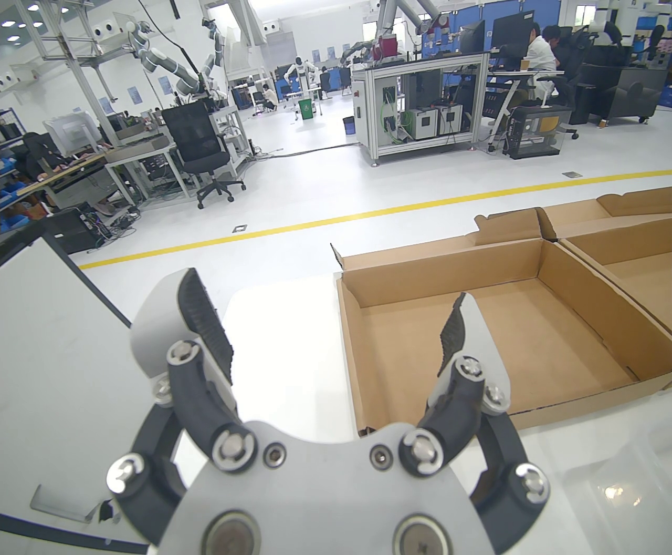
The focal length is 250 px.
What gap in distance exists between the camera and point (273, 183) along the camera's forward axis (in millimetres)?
3000

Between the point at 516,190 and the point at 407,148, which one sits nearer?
the point at 516,190

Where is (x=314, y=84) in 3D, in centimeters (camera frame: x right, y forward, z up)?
(-28.7, 541.1, 435.5)

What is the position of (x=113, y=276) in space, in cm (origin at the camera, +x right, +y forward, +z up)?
(-183.4, 207.1, 4.3)

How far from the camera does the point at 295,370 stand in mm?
352

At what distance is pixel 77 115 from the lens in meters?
3.01

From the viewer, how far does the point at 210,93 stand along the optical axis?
3.15 meters

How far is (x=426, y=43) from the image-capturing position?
9.507ft

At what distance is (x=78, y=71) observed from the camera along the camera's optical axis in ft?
9.64

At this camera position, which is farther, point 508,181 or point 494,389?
point 508,181

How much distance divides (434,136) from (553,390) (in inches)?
128.35

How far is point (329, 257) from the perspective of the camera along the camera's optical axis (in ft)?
5.69

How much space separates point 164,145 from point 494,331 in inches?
148.00

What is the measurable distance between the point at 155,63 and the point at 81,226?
74.19 inches

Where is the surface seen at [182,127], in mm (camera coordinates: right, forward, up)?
(-1591, 2661, 1682)

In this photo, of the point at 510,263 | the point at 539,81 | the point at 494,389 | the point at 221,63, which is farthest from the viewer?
the point at 221,63

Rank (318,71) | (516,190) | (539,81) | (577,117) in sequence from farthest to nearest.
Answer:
1. (318,71)
2. (577,117)
3. (539,81)
4. (516,190)

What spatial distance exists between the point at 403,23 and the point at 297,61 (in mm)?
2705

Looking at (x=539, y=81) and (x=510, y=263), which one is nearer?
(x=510, y=263)

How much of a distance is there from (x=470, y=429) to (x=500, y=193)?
2497 mm

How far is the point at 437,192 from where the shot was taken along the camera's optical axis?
2.19m

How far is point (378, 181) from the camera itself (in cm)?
254.0

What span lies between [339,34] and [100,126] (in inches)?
174.99
